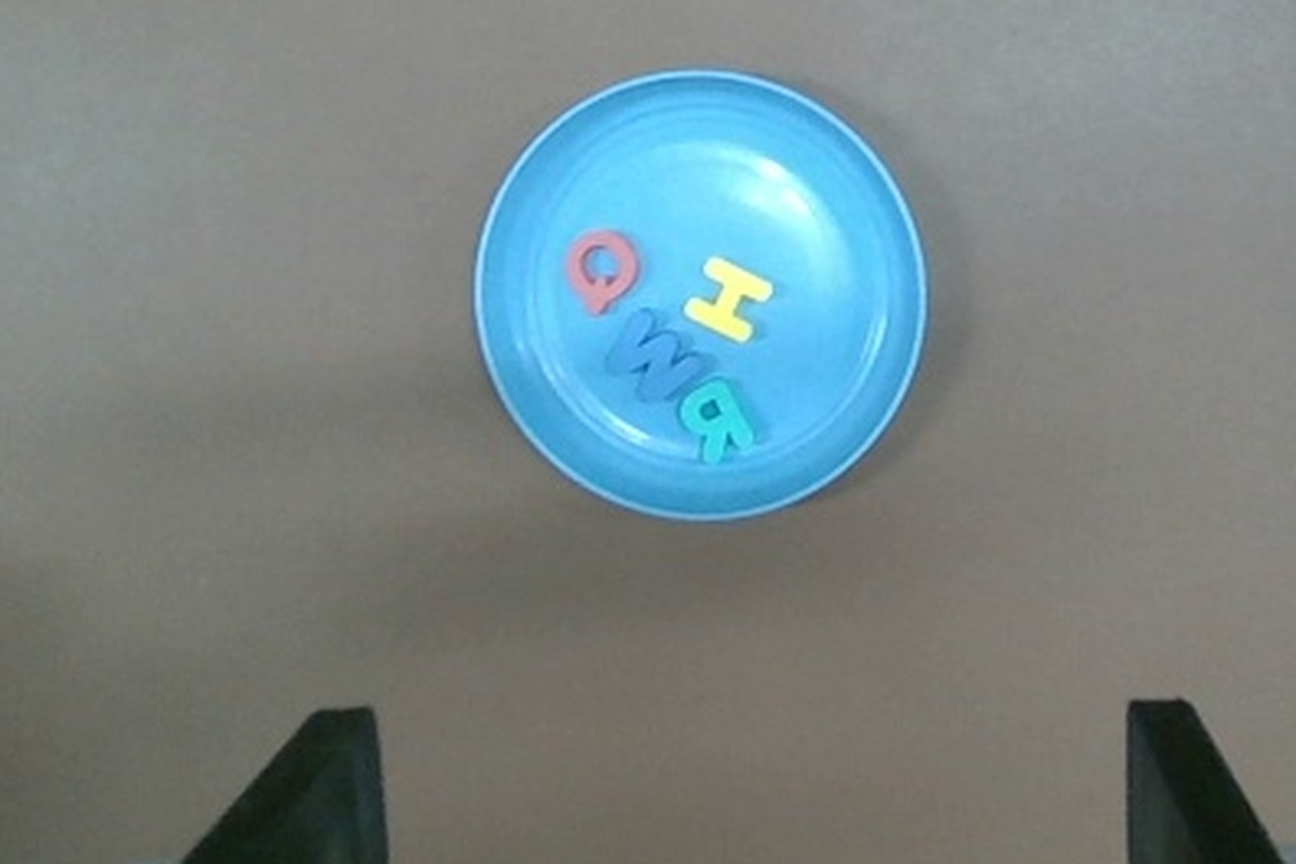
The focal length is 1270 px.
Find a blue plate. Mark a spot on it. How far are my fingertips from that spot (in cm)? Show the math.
Where the fingertips would meet: at (758, 721), depth: about 16.4 cm
Blue plate: at (698, 253), depth: about 57.2 cm
Forward = object depth - fingertip depth = 57.2 - 16.4 = 40.8 cm
Right of the fingertips: about -5.4 cm
Down from the fingertips: about -6.3 cm
Distance = sqrt(forward^2 + right^2 + down^2) = sqrt(40.8^2 + (-5.4)^2 + (-6.3)^2) = 41.6 cm
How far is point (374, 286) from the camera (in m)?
0.586
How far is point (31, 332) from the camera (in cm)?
59.5
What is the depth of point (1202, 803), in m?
0.122
